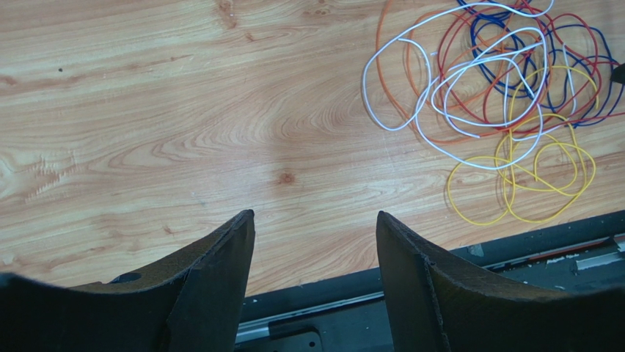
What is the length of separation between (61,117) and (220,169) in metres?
0.155

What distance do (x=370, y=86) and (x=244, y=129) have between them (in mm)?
134

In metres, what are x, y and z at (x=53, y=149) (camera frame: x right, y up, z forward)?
(-0.253, 0.028, 0.301)

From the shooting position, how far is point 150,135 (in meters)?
0.308

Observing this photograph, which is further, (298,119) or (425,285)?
(298,119)

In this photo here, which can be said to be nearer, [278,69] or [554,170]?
[278,69]

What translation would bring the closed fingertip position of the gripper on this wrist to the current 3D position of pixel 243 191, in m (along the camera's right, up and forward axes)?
(-0.075, 0.006, 0.173)

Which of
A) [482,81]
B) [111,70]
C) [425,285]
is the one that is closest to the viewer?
[425,285]

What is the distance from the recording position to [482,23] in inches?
12.70

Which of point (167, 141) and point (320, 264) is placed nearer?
point (167, 141)

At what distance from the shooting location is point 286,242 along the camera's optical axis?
0.333 meters

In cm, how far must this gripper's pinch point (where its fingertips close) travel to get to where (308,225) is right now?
18.7

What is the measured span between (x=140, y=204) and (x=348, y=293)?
0.777 feet

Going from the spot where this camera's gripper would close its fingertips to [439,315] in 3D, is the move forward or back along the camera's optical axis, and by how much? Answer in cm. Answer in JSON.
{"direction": "back", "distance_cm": 7.7}

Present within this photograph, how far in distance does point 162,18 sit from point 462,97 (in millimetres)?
308

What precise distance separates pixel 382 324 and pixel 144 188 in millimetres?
292

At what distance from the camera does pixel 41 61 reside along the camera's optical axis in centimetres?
29.0

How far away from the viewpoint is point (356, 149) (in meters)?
0.328

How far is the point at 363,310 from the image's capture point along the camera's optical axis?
0.349 m

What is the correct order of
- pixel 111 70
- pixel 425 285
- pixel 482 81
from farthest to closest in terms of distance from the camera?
1. pixel 482 81
2. pixel 111 70
3. pixel 425 285

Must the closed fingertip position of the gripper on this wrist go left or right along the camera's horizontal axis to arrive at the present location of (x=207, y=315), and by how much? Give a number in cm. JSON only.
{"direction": "left", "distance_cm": 2.8}

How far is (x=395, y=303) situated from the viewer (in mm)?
112

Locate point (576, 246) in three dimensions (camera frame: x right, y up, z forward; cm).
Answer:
(30.3, -8.0, 36.8)

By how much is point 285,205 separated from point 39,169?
23.9 cm

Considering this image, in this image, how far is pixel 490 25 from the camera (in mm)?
324

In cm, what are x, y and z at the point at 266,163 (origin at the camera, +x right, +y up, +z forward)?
(-5.2, 1.6, 32.1)

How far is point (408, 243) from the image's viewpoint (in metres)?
0.101
